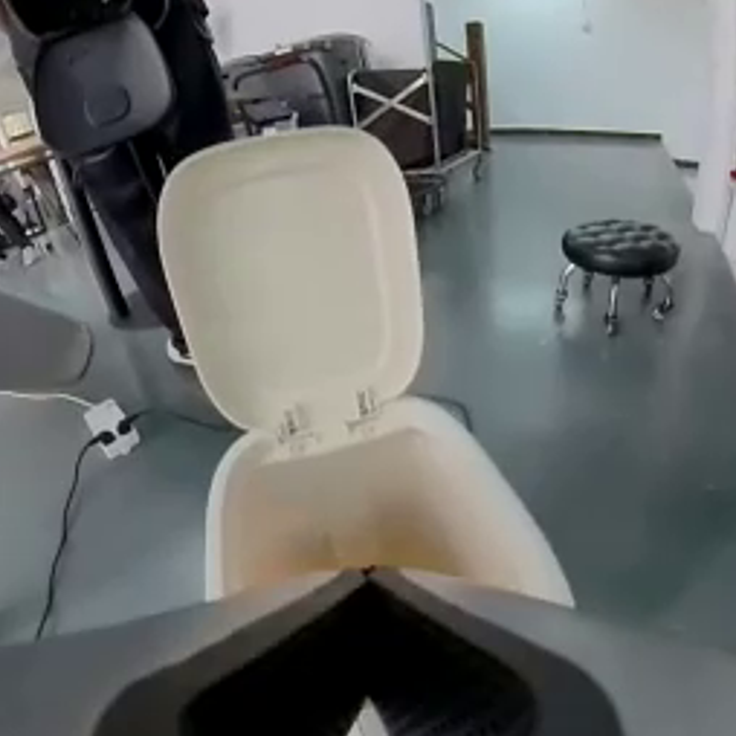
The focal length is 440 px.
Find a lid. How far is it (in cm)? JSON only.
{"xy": [285, 236], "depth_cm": 31.8}
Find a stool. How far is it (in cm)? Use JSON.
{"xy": [612, 247], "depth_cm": 105.3}
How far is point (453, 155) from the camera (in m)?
2.563
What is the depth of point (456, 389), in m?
1.018
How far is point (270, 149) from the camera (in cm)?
28.6
